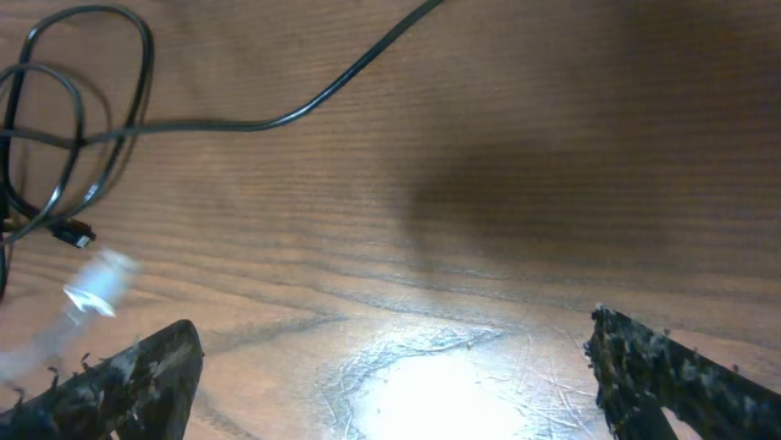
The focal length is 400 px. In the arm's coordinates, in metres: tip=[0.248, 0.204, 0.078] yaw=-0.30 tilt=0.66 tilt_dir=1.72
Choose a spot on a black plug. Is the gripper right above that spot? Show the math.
Black plug: at (71, 231)
Going straight down, the gripper lands at: (449, 327)
Error right in the image ~ -0.240 m
Error up in the image ~ 0.049 m
Image right, in the arm's axes = (cos(yaw), sin(yaw)) = (cos(-0.30), sin(-0.30)) = (0.955, -0.296)
Image up, in the arm's axes = (-sin(yaw), cos(yaw)) = (0.296, 0.955)
Move = error right * image right + error up * image up = -0.240 * (0.955, -0.296) + 0.049 * (0.296, 0.955) = (-0.215, 0.118) m
Target = tip + move = (0.248, 0.204) + (-0.215, 0.118) = (0.033, 0.322) m
Distance to move = sqrt((-0.215)**2 + 0.118**2) = 0.245 m
Lined up (within 0.02 m)? 0.245 >= 0.02, so no
